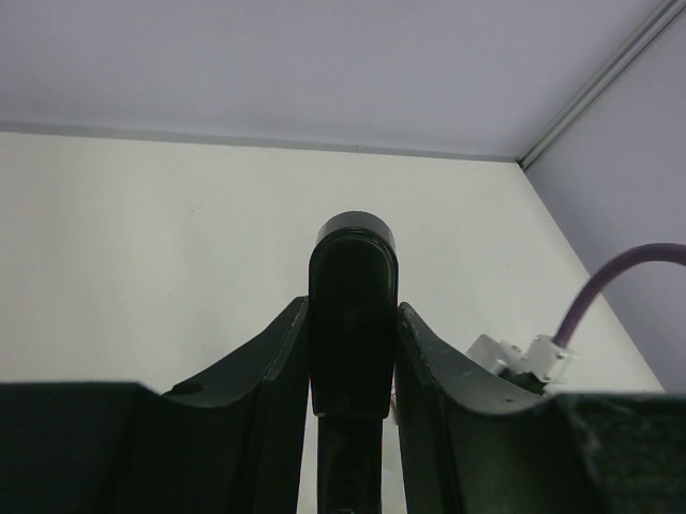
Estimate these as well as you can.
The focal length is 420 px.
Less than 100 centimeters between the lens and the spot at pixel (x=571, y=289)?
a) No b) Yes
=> b
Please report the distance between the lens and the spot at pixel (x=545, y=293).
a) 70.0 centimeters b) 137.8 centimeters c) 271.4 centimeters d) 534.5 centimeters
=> a
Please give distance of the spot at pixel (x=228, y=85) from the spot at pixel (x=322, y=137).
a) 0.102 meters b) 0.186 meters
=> b
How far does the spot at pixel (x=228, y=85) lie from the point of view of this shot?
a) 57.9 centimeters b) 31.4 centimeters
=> a
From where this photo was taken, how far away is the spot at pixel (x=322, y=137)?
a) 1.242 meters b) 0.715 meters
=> b
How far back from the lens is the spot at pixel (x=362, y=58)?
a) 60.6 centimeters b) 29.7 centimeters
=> a
